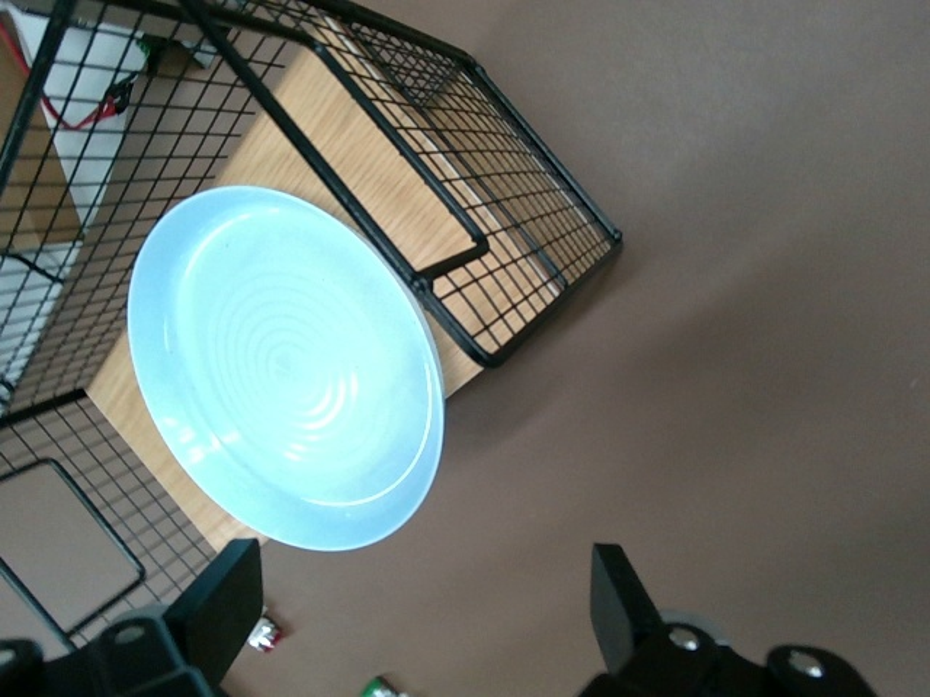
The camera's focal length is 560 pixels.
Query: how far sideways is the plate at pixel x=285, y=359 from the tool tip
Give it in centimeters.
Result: 8.0 centimetres to the left, more or less.
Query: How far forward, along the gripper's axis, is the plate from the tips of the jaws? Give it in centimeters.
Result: About 12.4 centimetres along the axis.
